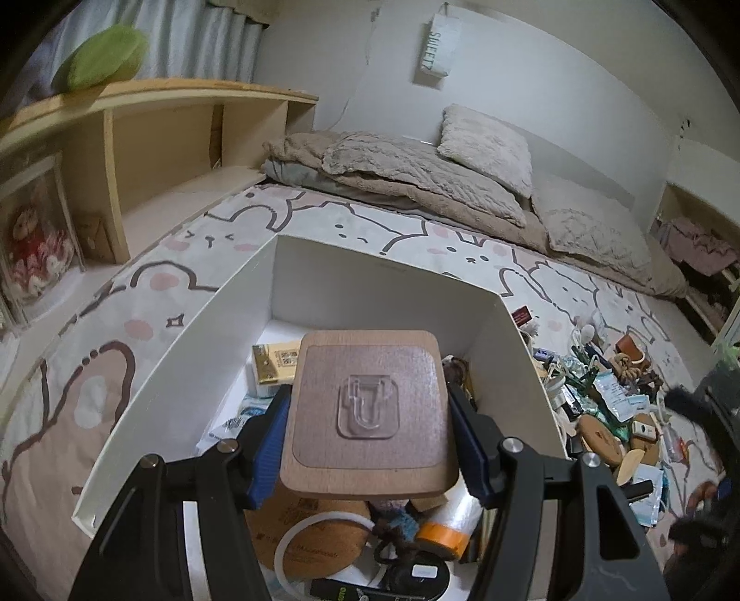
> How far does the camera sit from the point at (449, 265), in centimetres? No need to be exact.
58 cm
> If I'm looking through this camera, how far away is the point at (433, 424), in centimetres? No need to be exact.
10 cm
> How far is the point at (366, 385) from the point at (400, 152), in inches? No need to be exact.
33 in
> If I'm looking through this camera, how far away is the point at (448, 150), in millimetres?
816 mm
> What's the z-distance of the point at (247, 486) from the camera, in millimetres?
64 mm
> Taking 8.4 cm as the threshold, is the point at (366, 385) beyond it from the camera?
yes
